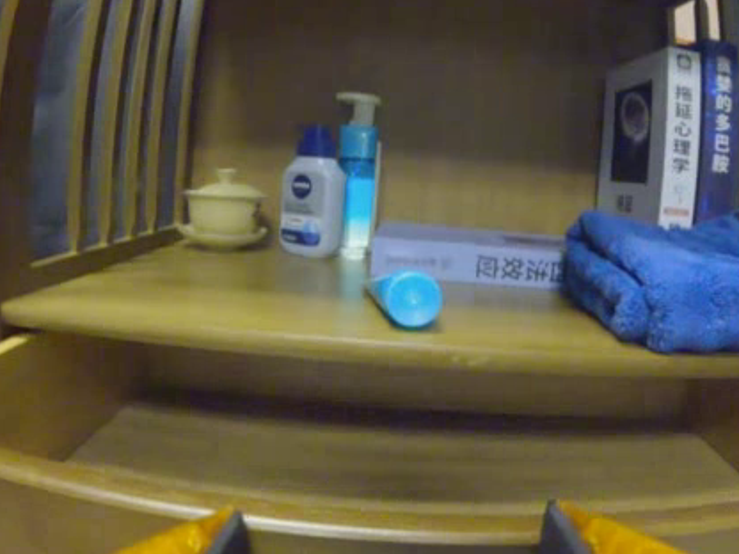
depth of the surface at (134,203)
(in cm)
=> 49.0 centimeters
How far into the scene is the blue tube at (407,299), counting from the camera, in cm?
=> 31.5 centimeters
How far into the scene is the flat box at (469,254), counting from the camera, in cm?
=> 47.4 centimeters
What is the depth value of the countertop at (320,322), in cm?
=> 32.8 centimeters
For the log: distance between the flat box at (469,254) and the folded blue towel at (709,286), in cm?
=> 22.0 centimeters
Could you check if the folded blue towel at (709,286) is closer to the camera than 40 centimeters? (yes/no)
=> yes
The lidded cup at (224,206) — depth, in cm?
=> 54.1 centimeters
